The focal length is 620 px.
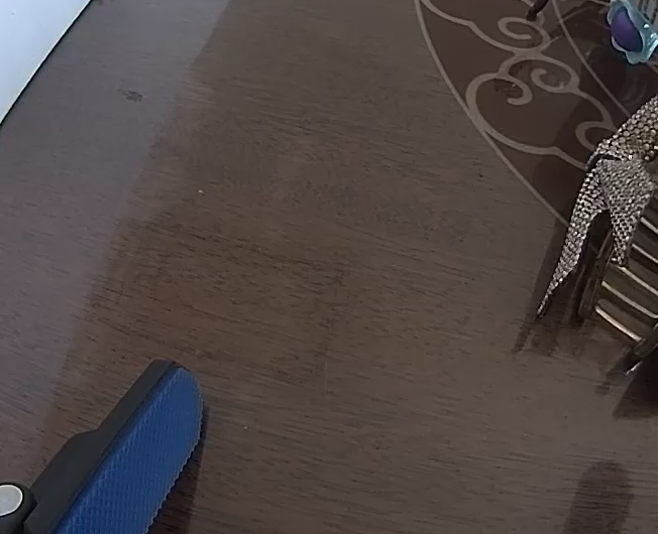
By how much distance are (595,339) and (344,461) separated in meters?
0.06

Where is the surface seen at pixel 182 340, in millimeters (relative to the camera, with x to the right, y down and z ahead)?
(-31, 16, 127)

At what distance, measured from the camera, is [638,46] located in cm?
17.3

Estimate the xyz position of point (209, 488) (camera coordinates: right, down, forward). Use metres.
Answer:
(-0.024, 0.042, 0.112)

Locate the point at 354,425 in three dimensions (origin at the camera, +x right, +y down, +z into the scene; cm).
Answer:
(0.4, 3.1, 11.9)

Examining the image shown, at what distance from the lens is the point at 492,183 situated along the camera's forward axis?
0.501ft

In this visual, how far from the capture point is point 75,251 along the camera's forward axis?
136mm

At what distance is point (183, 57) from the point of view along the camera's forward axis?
0.562 feet

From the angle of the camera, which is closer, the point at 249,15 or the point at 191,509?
the point at 191,509

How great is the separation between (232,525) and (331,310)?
0.164 ft

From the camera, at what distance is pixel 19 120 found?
6.14 inches

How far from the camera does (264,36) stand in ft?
0.58

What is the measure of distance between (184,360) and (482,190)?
0.08 metres

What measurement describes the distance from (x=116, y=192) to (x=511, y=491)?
0.11 meters

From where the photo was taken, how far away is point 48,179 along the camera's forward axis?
0.15 metres

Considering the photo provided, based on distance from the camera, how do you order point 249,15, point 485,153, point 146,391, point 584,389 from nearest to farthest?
point 146,391, point 584,389, point 485,153, point 249,15

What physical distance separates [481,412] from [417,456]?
0.65 inches

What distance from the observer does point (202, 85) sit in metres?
0.17

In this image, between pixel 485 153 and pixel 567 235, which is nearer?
pixel 567 235

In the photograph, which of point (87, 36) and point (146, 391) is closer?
point (146, 391)

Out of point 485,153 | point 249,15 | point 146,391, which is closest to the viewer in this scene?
point 146,391

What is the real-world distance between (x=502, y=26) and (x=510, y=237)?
8.7 cm

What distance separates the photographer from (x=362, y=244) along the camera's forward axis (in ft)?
0.46
